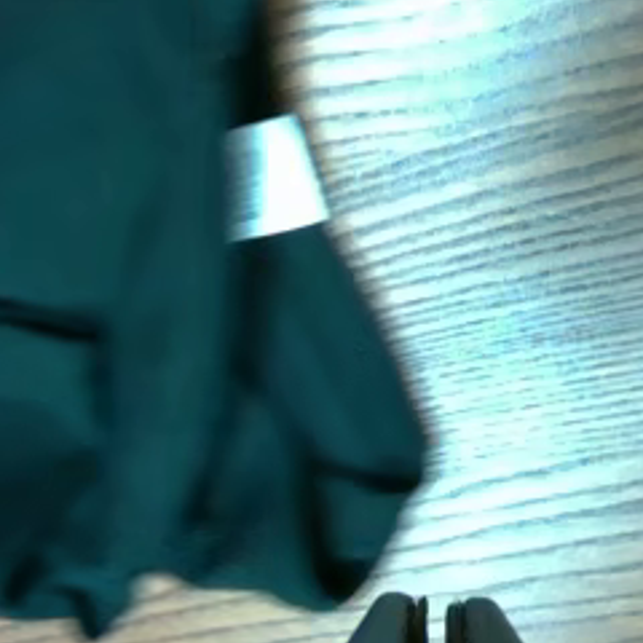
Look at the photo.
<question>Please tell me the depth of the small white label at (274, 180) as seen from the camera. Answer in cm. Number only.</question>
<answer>20.6</answer>
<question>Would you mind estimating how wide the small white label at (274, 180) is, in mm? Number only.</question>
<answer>20</answer>
